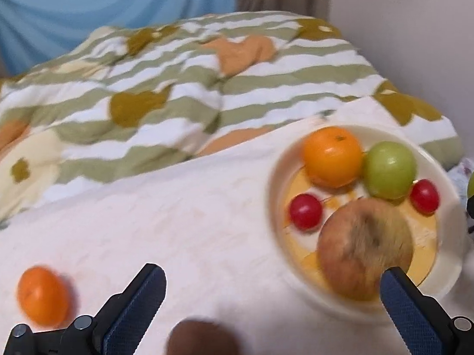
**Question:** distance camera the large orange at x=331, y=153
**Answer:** About 22.2 cm.

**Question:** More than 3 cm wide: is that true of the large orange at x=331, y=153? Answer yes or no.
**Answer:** yes

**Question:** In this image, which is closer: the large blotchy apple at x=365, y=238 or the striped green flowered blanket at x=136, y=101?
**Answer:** It looks like the large blotchy apple is nearer.

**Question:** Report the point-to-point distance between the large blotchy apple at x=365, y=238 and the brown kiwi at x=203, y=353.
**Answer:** They're about 12.8 cm apart.

